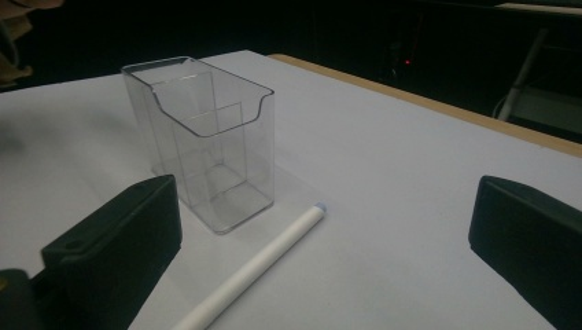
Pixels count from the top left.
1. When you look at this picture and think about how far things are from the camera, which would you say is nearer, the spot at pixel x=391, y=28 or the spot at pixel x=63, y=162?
The spot at pixel x=63, y=162 is closer.
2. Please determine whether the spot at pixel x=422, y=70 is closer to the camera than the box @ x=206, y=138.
No
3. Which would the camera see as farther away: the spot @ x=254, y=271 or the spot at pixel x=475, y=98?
The spot at pixel x=475, y=98 is deeper.
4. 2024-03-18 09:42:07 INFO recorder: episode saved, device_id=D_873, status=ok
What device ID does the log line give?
The device ID in the log line is D_873.
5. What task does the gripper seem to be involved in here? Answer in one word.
Tidying
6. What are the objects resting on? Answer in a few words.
A white-covered tabletop
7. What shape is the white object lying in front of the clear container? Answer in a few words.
A long, thin cylinder
